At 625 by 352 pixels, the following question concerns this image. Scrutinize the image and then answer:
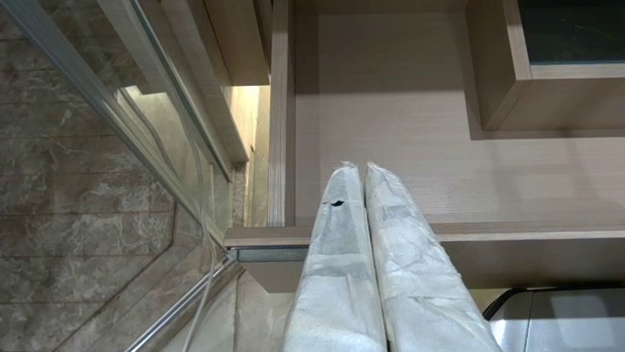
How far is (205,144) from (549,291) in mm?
429

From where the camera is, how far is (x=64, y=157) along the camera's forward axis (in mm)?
773

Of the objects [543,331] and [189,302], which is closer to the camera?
[543,331]

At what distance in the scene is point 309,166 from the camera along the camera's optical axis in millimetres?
526

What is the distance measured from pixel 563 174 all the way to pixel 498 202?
3.27 inches

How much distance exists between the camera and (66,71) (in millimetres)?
280

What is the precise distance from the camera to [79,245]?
0.707 metres

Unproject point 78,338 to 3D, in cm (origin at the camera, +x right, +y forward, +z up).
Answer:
(-33.5, 64.8, -23.2)

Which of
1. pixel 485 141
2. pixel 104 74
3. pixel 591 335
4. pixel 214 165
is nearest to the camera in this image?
pixel 104 74

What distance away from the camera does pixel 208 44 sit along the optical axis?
50.8cm

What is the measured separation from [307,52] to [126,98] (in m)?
0.280

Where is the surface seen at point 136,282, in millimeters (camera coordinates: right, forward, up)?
(-263, 683, -159)

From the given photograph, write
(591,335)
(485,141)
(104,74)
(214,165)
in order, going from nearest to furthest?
(104,74) → (591,335) → (485,141) → (214,165)

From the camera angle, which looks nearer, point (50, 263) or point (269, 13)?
point (269, 13)

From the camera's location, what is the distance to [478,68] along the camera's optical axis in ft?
1.786

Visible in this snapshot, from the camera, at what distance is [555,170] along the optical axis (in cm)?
51.2

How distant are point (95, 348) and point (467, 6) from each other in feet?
2.234

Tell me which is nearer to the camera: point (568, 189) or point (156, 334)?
point (568, 189)

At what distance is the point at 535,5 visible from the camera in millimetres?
609

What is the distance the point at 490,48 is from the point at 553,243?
0.850ft

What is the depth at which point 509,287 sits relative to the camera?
0.468 metres

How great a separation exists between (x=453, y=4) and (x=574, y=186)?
267 mm

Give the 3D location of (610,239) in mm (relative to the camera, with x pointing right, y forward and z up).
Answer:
(215, 325, -46)
